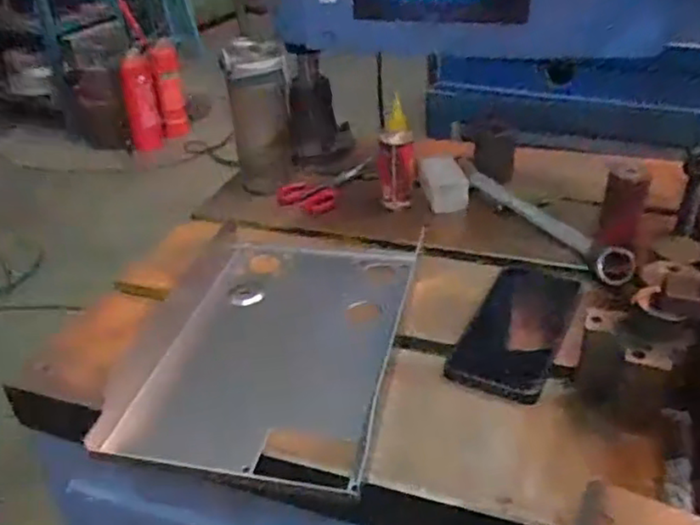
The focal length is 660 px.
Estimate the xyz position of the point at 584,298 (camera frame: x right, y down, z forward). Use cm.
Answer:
(22.1, 3.4, 62.0)

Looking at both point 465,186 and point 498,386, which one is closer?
point 498,386

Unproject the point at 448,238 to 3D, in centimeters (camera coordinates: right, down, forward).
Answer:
(11.2, -2.7, 74.0)

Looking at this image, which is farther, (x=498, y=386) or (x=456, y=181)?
(x=456, y=181)

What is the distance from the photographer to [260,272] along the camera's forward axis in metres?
0.681

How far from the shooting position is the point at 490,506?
43.7cm

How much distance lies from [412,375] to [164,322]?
0.791 feet

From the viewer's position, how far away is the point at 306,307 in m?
0.692

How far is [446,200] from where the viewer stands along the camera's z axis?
77.3 centimetres

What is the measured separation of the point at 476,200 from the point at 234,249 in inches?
11.26

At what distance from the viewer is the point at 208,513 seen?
1.839 feet

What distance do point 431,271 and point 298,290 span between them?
14.0 cm

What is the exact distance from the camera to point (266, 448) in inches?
19.54

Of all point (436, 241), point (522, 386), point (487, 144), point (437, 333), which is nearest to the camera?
point (522, 386)

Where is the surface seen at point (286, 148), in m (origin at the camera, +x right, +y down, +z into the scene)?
(-0.085, -0.153, 0.877)

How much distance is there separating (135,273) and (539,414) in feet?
1.457

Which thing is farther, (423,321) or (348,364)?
(348,364)

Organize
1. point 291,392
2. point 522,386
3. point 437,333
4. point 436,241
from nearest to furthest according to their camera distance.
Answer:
point 522,386, point 437,333, point 291,392, point 436,241

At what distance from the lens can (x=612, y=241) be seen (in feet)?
2.145

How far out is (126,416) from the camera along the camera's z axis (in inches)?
20.65

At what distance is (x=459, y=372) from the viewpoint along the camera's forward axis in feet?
1.767

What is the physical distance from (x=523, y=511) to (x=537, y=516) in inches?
0.43

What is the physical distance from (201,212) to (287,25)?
0.270 m
